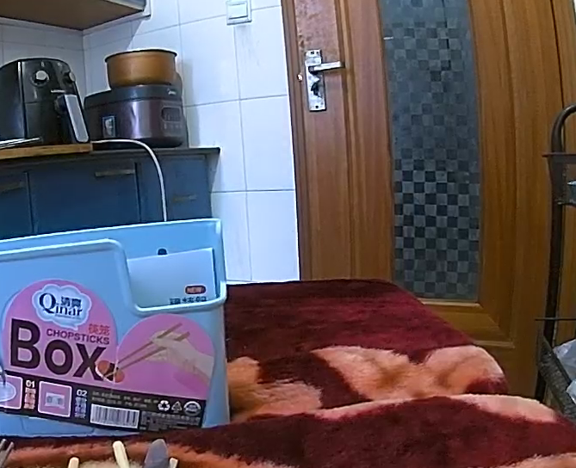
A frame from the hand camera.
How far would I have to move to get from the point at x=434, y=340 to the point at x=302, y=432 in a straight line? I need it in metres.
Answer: 0.173 m.
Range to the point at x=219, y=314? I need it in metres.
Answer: 0.268 m.
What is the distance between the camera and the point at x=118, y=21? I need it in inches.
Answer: 69.2 in.
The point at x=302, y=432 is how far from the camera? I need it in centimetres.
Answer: 24.8 cm.
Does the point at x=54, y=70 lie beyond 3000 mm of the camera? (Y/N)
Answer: N.
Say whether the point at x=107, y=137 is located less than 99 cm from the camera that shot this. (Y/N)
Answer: N.
